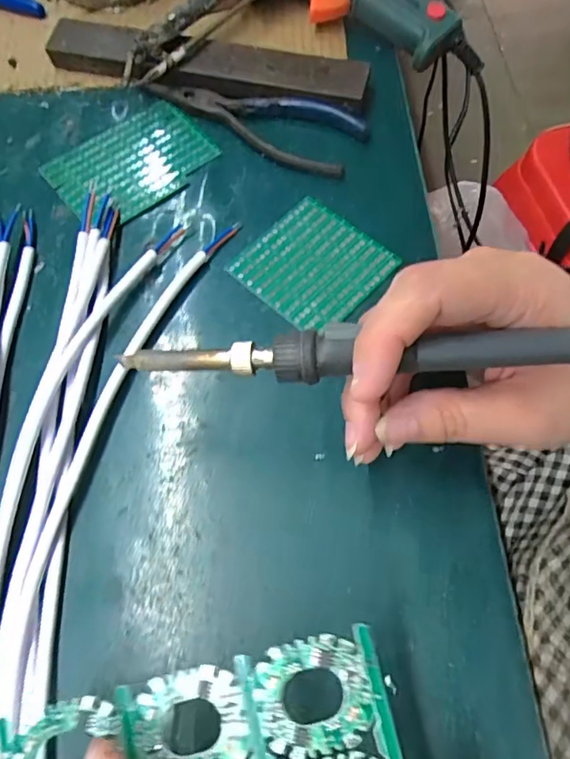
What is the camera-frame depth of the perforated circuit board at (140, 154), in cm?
32.4
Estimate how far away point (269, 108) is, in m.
0.325
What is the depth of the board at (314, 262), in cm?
28.9
